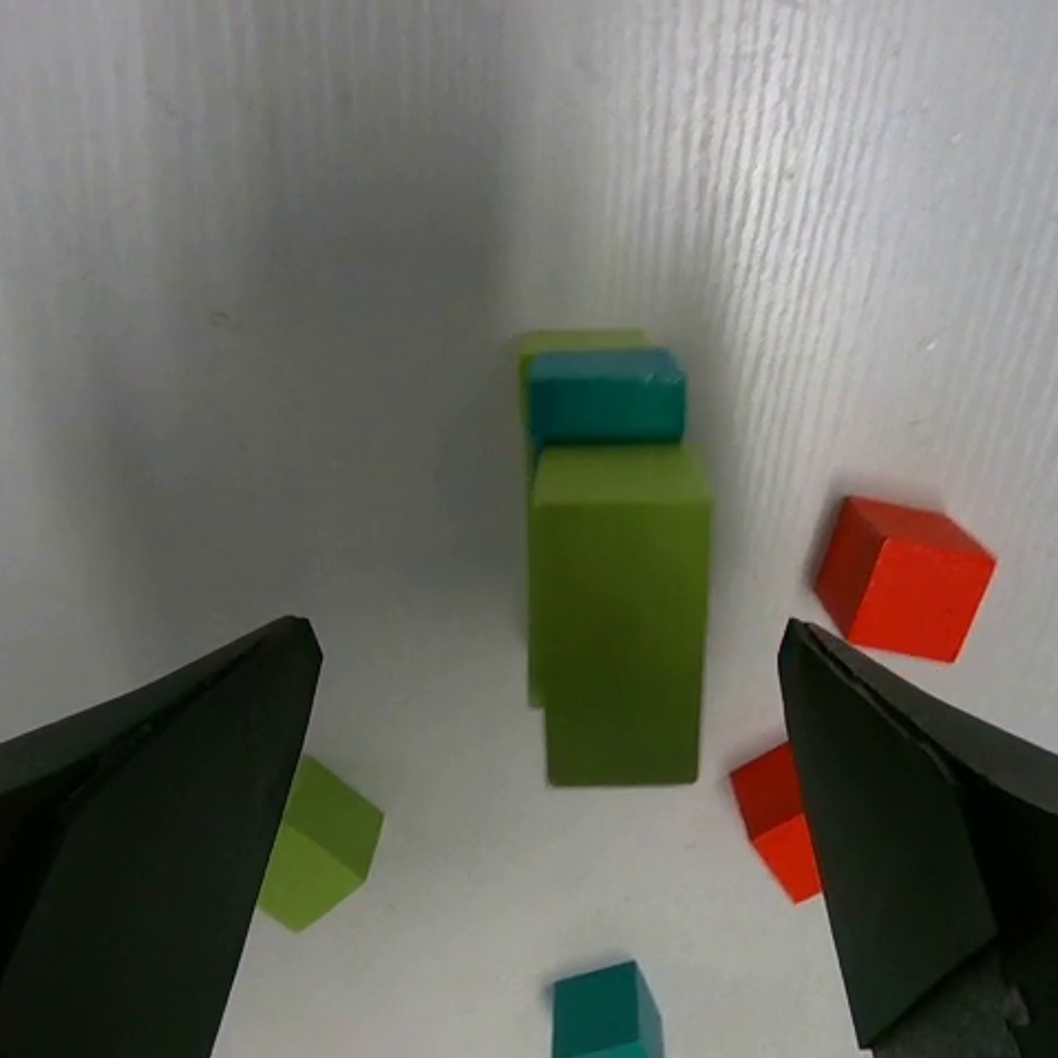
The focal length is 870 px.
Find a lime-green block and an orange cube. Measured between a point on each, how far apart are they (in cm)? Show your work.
Lime-green block: pixel (330, 827), depth ≈ 20.5 cm
Orange cube: pixel (904, 575), depth ≈ 17.4 cm
Difference in the image plane ≈ 13.9 cm
Depth difference = 20.5 − 17.4 = 3.1 cm
Distance = √(difference in the image plane² + depth difference²) = √(13.9² + 3.1²) = 14.2 cm
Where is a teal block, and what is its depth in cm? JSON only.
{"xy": [606, 1010], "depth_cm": 23.5}
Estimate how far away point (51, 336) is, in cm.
17.6
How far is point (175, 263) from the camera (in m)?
0.170
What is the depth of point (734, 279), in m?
0.173
